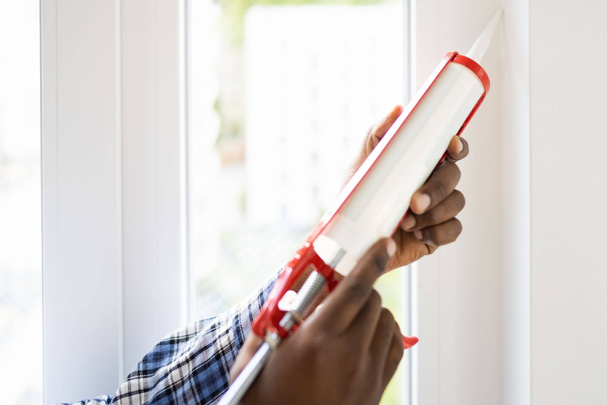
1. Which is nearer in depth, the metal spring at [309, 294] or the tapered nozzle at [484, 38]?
metal spring
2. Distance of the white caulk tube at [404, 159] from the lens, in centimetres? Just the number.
44.0
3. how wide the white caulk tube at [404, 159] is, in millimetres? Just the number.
51
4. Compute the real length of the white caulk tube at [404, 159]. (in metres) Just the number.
0.264
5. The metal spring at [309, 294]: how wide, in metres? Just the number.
0.015
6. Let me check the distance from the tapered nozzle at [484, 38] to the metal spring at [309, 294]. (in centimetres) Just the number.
31.3
